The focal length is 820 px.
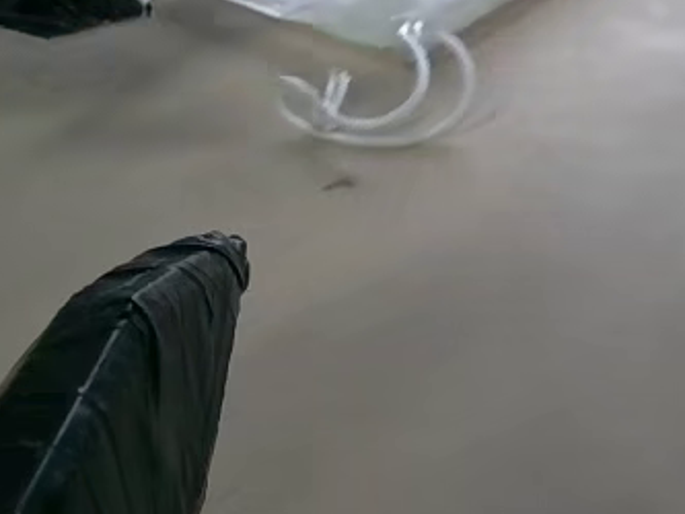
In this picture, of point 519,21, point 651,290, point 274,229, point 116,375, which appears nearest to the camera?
point 116,375

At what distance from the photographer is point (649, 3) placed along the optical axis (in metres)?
0.258

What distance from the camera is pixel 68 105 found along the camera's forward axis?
278 mm

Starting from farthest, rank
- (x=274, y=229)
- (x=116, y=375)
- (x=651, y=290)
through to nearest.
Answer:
1. (x=274, y=229)
2. (x=651, y=290)
3. (x=116, y=375)

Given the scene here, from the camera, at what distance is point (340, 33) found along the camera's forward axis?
27.3cm

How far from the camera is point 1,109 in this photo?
284mm

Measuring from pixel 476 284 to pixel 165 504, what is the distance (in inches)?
4.44

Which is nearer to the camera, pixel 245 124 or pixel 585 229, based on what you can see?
pixel 585 229

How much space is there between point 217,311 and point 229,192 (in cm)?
13.3

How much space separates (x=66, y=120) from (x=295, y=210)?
0.333 ft

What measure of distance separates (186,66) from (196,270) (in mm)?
207

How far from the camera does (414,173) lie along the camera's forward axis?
0.214m

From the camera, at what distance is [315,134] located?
0.775 ft

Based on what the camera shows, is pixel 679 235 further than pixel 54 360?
Yes

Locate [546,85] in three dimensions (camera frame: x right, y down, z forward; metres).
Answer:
(0.061, -0.051, 0.233)

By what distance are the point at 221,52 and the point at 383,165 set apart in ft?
0.319

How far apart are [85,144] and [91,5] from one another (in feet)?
0.141

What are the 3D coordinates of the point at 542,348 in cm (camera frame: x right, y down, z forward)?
(4.0, 1.8, 16.1)

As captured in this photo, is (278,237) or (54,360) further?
(278,237)

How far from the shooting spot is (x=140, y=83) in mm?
280

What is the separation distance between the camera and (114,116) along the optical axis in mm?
266

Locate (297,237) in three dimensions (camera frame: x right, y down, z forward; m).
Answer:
(-0.011, -0.005, 0.206)

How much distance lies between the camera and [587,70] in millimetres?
235
